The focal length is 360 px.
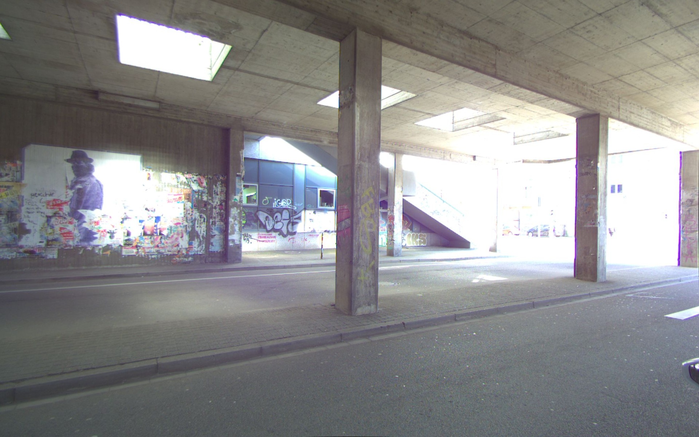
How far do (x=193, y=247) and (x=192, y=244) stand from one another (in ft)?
0.30

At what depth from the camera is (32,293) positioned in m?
6.96

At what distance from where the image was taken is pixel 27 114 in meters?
9.63

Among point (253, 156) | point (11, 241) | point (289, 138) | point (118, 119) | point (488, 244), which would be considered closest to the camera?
point (11, 241)

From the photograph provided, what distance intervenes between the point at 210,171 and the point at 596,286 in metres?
11.4

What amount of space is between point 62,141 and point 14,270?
3510mm

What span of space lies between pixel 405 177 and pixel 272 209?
643 cm

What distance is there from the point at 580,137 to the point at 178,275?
10996 mm

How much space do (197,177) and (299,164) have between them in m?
6.27

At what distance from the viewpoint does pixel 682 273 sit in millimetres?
10624

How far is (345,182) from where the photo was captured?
17.4 ft

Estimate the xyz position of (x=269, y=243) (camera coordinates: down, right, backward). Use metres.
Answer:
(1.01, -3.87, -16.78)

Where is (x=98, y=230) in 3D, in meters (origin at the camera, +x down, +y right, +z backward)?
(0.27, -7.42, -10.50)

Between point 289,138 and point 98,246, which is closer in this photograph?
point 98,246

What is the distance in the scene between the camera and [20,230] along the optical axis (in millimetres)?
9589

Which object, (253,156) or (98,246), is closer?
(98,246)

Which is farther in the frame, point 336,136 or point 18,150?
point 18,150

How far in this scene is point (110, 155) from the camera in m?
10.6

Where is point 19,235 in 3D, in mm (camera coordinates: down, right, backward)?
(360, -8868, -9565)

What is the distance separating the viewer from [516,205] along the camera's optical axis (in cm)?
5402

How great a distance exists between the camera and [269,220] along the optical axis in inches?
660

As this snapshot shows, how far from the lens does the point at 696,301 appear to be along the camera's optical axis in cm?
695

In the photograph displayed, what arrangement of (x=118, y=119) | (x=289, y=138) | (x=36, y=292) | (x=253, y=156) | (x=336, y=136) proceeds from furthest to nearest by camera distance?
(x=253, y=156), (x=289, y=138), (x=118, y=119), (x=36, y=292), (x=336, y=136)
